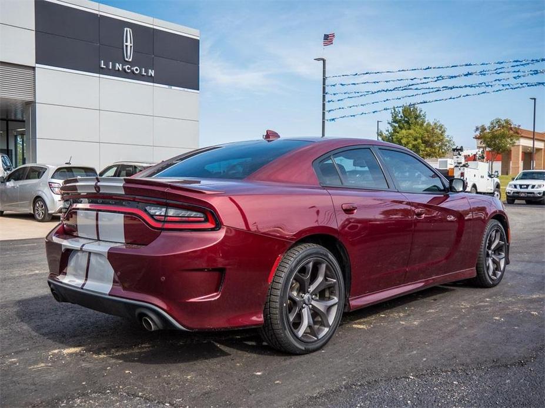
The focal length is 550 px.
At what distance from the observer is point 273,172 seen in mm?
3680

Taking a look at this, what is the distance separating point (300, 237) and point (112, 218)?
1.16 metres

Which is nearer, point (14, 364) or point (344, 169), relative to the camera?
point (14, 364)

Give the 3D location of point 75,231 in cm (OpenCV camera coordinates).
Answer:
(-130, 18, 362)

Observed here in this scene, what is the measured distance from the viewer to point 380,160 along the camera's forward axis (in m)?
4.49

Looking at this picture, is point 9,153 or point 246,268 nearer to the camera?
point 246,268

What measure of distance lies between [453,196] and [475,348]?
5.78ft

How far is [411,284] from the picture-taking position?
4.43m

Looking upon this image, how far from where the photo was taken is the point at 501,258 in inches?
224

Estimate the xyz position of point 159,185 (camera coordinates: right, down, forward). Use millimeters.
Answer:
(-663, -108, 3191)

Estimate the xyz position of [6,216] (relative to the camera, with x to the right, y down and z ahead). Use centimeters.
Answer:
(-704, 34, 1448)

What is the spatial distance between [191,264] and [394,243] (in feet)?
5.84

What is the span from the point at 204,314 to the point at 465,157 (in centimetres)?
2487

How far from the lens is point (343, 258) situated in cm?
381

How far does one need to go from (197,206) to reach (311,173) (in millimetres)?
1048

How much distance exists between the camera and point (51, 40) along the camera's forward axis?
19.5 meters

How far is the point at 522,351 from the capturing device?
3607 millimetres

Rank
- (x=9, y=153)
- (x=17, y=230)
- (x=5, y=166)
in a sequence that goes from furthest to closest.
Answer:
(x=9, y=153), (x=5, y=166), (x=17, y=230)

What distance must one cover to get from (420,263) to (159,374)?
2.34 m

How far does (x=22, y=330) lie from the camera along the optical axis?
4043 millimetres

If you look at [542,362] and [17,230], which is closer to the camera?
[542,362]

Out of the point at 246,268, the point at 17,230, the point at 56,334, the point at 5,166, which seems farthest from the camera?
the point at 5,166

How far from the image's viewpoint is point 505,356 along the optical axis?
3514 millimetres
